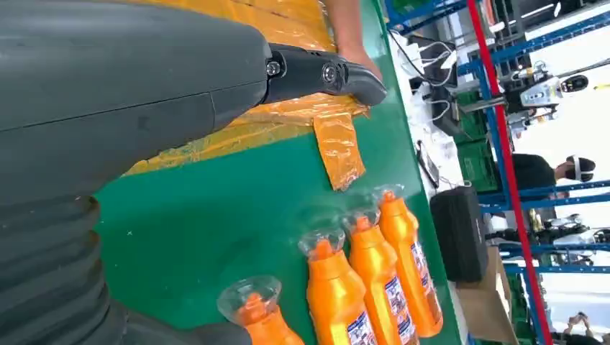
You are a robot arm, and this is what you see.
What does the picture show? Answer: A dark robot arm reaches over a green work surface with several orange bottles and a package wrapped in orange tape, with blue racks and people in the background.
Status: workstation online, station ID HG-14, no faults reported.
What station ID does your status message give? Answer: The station ID is HG-14.
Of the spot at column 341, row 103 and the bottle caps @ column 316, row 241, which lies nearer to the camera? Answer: bottle caps @ column 316, row 241
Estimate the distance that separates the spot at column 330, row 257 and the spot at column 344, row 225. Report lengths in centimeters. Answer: 11.9
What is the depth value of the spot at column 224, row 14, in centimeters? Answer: 42.8
